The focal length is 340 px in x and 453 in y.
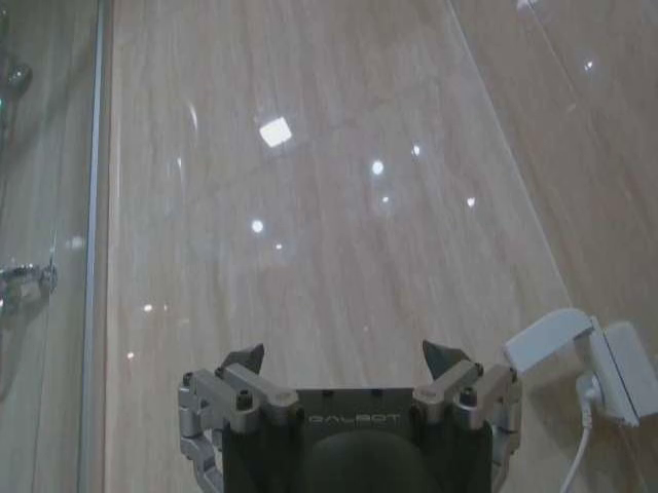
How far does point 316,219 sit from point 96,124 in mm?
780

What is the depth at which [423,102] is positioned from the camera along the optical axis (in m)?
0.76

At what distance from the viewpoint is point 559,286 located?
547 mm

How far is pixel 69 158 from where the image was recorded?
1040mm

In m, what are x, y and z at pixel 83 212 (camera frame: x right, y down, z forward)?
(-0.731, -0.095, 0.964)

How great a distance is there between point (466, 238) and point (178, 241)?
2.324ft

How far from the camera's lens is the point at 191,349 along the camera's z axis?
2.526ft

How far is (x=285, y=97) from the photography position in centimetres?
90.1

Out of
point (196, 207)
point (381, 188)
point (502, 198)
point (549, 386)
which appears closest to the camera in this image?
point (549, 386)

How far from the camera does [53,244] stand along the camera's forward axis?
0.97 meters

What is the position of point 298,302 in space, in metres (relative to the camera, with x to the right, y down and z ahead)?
(-0.076, 0.076, 0.721)

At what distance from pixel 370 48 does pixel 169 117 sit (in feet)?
2.00

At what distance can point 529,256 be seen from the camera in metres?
0.58

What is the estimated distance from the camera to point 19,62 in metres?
1.27

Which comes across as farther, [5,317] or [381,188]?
[5,317]

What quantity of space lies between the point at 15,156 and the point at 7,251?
0.27m

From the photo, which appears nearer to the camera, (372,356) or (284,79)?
(372,356)

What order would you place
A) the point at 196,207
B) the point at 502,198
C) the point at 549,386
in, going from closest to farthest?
1. the point at 549,386
2. the point at 502,198
3. the point at 196,207

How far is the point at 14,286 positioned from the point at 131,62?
613 mm

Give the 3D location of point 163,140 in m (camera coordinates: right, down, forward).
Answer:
(-0.504, -0.255, 0.982)

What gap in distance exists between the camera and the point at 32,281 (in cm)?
95.2

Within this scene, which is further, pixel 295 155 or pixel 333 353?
pixel 295 155

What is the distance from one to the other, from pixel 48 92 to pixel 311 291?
1157 millimetres
